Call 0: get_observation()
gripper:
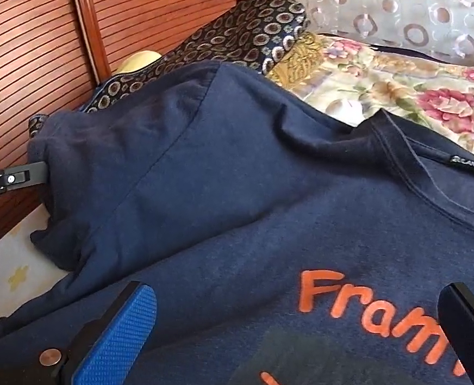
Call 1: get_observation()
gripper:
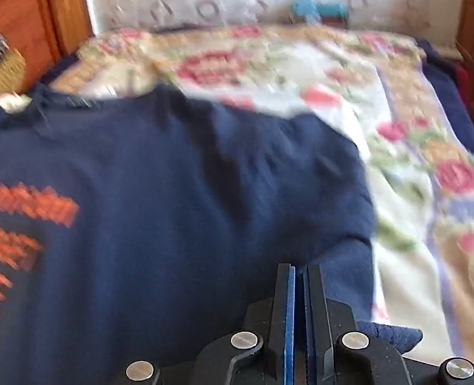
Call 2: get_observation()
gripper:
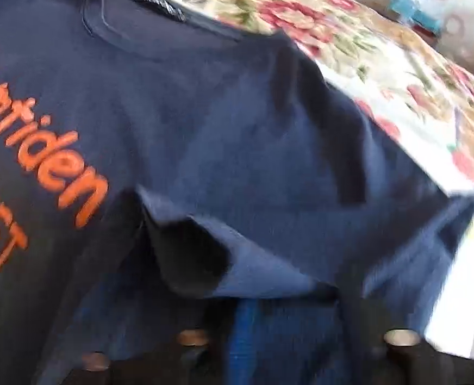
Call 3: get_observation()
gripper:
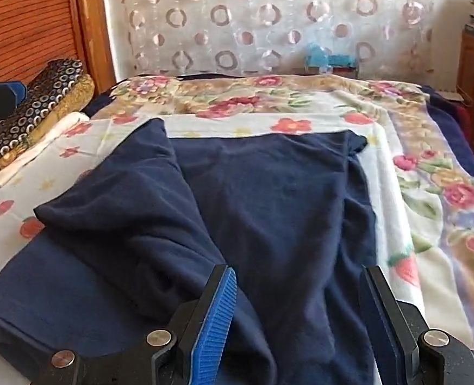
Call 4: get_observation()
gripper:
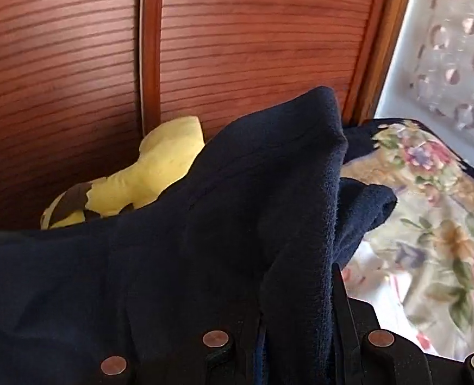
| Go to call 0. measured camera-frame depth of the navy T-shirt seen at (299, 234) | 0.213 meters |
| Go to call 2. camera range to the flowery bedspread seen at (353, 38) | 0.856 meters |
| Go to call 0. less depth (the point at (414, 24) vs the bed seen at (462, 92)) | The bed seen at (462, 92) |
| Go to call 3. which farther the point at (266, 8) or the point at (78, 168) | The point at (266, 8) |
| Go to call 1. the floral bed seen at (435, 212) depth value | 0.505 meters |
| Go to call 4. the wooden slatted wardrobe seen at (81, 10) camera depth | 0.570 meters |
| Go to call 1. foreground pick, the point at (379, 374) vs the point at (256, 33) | The point at (379, 374) |
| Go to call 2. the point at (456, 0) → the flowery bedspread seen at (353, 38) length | 1.037 meters |
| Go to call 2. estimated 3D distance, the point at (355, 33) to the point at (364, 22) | 0.132 meters |
